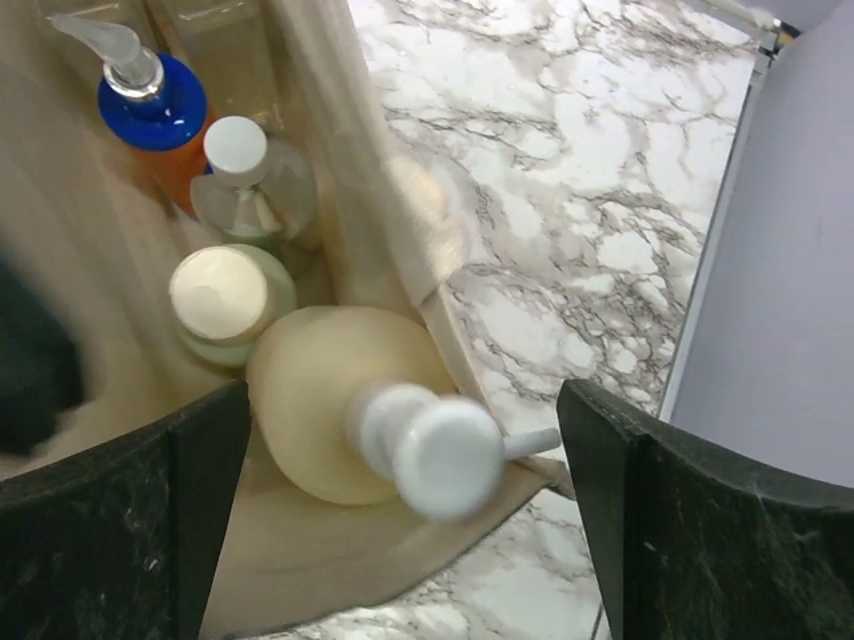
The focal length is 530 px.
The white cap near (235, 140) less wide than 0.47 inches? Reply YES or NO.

NO.

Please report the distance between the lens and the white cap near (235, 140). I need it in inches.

Around 10.1 inches.

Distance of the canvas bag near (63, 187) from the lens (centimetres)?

Around 29.8 centimetres.

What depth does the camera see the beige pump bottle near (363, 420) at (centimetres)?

Around 15.3 centimetres.

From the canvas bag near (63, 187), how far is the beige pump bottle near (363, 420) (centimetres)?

Around 26.3 centimetres.

